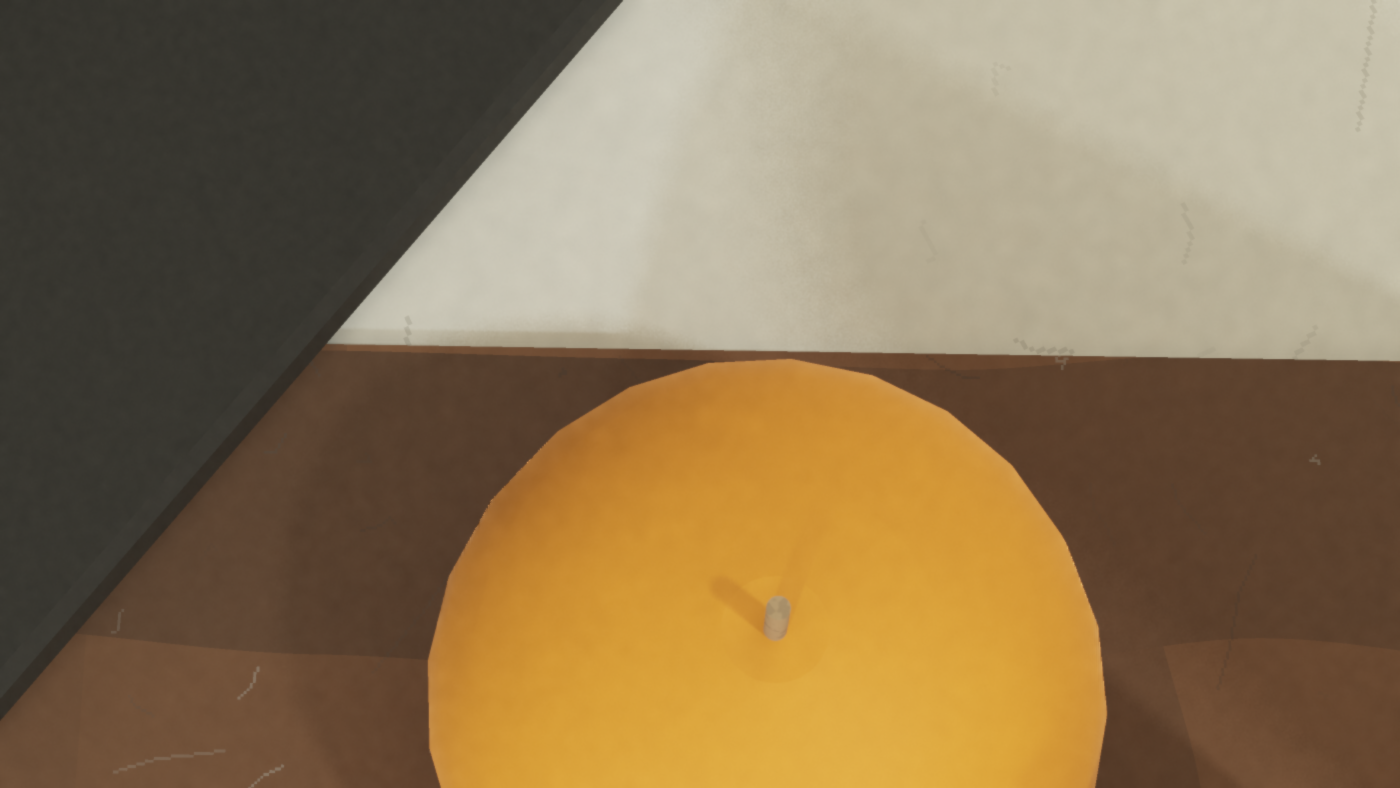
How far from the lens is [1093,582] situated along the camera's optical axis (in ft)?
1.110

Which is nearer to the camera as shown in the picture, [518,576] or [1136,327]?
[518,576]

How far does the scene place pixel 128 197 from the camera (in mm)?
344

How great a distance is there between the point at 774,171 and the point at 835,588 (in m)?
0.109

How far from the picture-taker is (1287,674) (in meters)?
0.335

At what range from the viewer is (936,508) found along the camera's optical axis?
271 millimetres

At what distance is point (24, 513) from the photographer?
33.0 centimetres

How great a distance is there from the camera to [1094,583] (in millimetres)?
338

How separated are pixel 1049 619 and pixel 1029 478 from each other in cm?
7.0

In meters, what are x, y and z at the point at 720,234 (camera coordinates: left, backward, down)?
(-0.003, -0.355, -0.023)

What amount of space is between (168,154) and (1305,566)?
6.57 inches

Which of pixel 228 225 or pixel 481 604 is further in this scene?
pixel 228 225

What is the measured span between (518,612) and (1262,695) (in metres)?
0.115

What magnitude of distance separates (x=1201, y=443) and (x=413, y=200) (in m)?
0.114

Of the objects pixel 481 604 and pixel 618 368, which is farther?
pixel 618 368

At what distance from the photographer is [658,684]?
0.261 m

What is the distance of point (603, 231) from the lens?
35.5cm

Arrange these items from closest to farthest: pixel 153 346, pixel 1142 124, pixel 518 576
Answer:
pixel 518 576 → pixel 153 346 → pixel 1142 124

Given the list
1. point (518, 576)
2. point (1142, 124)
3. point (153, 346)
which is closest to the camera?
point (518, 576)

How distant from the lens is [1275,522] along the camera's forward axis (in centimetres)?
34.1

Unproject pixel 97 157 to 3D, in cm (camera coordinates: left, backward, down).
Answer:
(8.4, -34.6, -3.3)

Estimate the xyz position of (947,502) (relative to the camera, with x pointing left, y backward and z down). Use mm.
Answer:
(-27, -272, 12)

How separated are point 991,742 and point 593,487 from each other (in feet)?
0.168
